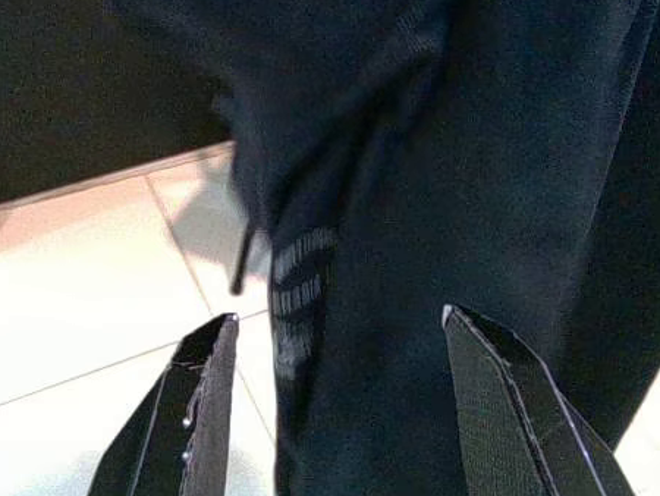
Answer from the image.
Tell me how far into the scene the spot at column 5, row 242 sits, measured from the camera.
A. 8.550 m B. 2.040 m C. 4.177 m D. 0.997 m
D. 0.997 m
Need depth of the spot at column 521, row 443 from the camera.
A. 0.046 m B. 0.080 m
B. 0.080 m
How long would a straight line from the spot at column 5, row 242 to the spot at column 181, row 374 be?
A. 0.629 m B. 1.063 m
B. 1.063 m
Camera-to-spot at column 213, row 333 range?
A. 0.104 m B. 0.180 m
A. 0.104 m
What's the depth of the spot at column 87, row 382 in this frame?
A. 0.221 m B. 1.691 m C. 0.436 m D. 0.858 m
D. 0.858 m
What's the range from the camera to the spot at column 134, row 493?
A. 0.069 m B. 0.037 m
A. 0.069 m
